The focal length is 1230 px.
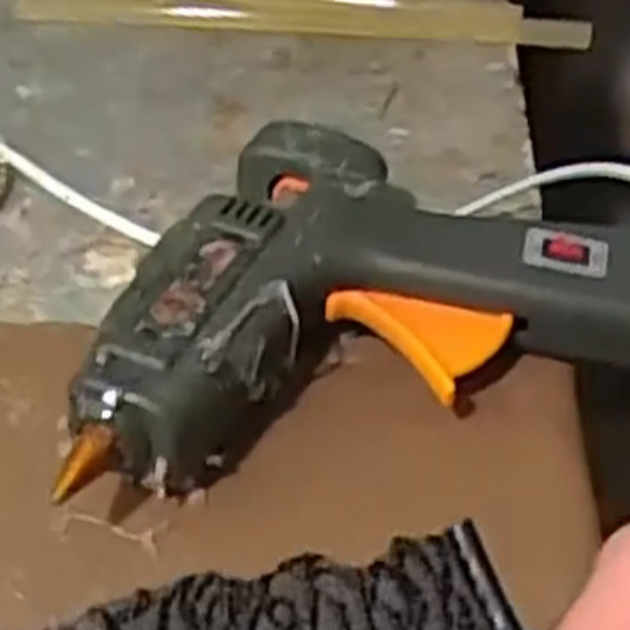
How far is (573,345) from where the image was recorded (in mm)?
401

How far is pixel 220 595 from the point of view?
0.718 ft

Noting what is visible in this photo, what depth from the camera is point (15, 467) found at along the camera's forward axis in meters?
0.37

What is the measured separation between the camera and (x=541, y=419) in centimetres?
38.8

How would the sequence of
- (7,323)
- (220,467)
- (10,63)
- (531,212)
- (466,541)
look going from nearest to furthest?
(466,541) → (220,467) → (7,323) → (531,212) → (10,63)

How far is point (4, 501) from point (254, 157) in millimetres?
157

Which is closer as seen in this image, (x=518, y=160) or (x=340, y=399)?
(x=340, y=399)

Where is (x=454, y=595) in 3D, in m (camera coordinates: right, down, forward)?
(0.025, 0.051, 0.227)

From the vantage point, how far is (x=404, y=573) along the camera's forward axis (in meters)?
0.23

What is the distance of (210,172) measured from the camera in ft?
1.62

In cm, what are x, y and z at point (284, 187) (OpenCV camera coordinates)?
(-1.1, -4.6, 43.8)

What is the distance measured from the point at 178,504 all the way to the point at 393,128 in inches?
8.44

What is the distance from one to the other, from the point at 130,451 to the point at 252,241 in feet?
0.27

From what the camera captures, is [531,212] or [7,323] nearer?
[7,323]

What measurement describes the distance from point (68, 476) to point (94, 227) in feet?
0.50

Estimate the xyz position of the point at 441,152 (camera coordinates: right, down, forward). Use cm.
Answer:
(5.1, -6.6, 50.5)

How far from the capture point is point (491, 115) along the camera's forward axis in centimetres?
52.8

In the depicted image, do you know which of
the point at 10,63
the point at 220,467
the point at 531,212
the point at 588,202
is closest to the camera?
the point at 220,467

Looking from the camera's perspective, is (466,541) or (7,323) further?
(7,323)

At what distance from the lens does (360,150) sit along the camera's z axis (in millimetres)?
432

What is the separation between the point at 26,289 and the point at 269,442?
122mm

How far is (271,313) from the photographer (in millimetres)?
375

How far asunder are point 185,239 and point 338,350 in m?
0.07
